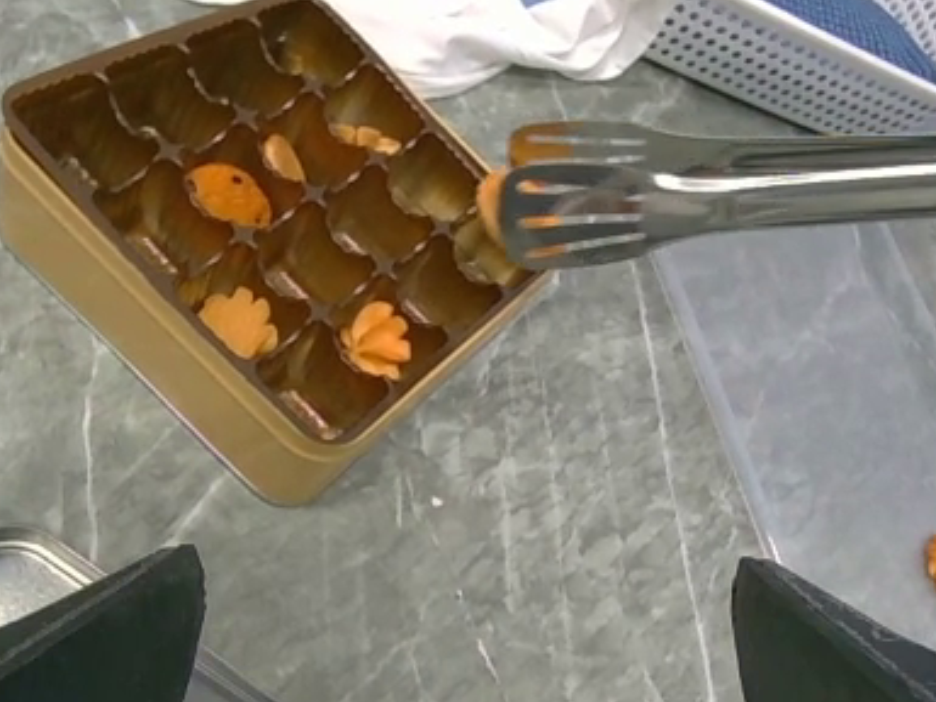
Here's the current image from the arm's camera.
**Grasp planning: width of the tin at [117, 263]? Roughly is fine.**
184 mm.

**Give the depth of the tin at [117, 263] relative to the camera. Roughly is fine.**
345 mm.

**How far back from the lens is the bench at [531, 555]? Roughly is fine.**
447 mm.

